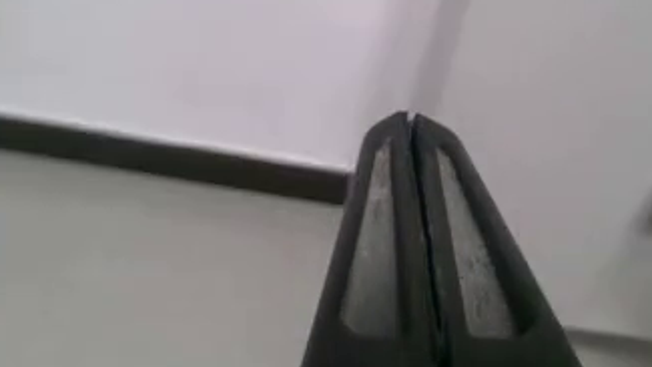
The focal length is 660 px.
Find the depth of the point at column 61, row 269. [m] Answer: around 0.909 m
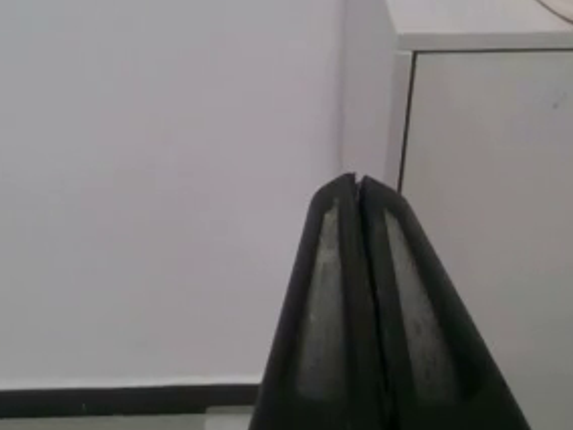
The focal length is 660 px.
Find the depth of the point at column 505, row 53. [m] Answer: around 0.365 m
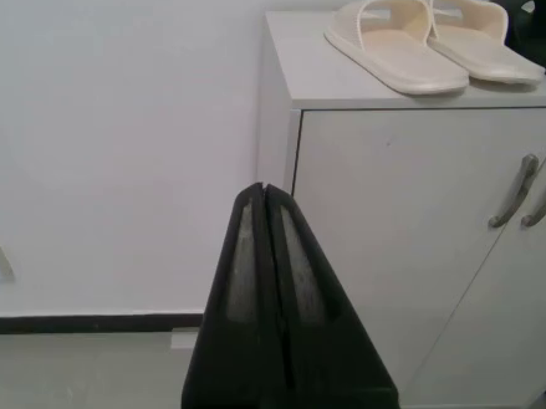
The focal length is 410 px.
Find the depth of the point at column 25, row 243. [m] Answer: around 0.805 m
